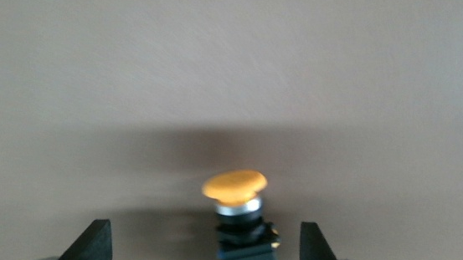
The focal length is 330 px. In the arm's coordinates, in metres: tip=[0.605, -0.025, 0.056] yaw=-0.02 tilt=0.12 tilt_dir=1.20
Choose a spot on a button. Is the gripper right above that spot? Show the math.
Button: pixel (241, 237)
Spot straight below the gripper: (209, 200)
Offset right in the image ~ 0.020 m
Offset up in the image ~ -0.020 m
Image right, in the arm's axes = (cos(yaw), sin(yaw)) = (cos(-0.02), sin(-0.02)) = (1.000, -0.020)
Image up, in the arm's axes = (-sin(yaw), cos(yaw)) = (0.020, 1.000)
Move = offset right * image right + offset up * image up = 0.020 * (1.000, -0.020) + (-0.020) * (0.020, 1.000) = (0.020, -0.020) m
New position = tip + move = (0.605, -0.025) + (0.020, -0.020) = (0.625, -0.045) m
Length of the move = sqrt(0.020**2 + (-0.020)**2) = 0.028 m
Lined up (within 0.02 m)? 0.028 >= 0.02, so no
